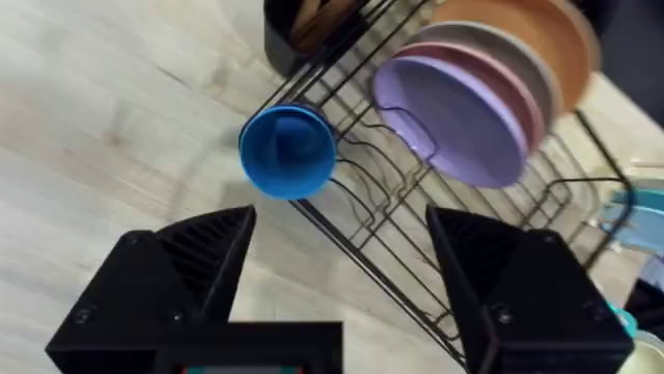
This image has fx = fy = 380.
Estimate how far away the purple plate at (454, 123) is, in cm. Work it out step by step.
Actual size ≈ 18.1 cm
Opposite edges: (381, 66), (521, 171)
Size in pixels = √((521 − 381)² + (171 − 66)²) = 175 px
Depth = focal length × actual size / size in pixels = 380 × 18.1 / 175 = 39.3 cm
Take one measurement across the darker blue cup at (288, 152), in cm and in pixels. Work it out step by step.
Actual size ≈ 8.7 cm
Opposite edges: (240, 152), (335, 152)
Size in pixels = 335 − 240 = 95 px
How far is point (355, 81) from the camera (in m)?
0.47
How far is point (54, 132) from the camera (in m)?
0.38
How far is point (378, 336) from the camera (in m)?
0.50
